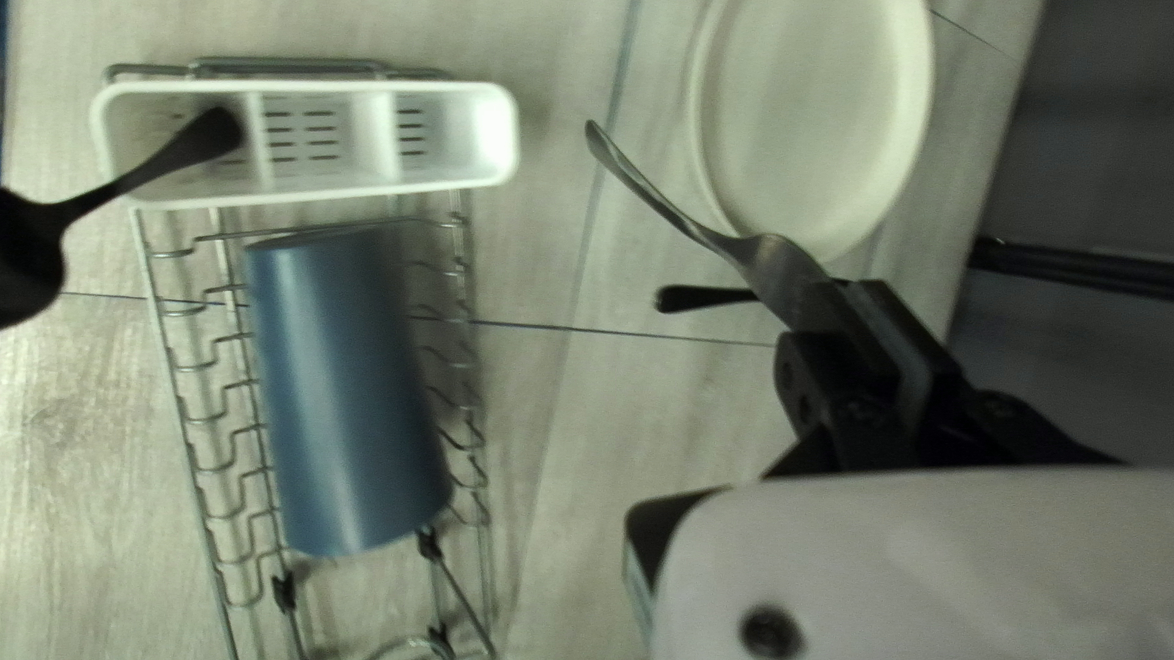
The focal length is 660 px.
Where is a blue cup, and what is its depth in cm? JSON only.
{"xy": [345, 404], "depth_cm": 30.8}
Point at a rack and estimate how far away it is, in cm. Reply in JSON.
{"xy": [197, 428], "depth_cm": 36.5}
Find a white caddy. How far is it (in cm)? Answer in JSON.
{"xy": [366, 186], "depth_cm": 28.5}
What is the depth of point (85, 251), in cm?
31.9
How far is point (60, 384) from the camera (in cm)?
32.8
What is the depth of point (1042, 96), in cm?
69.4
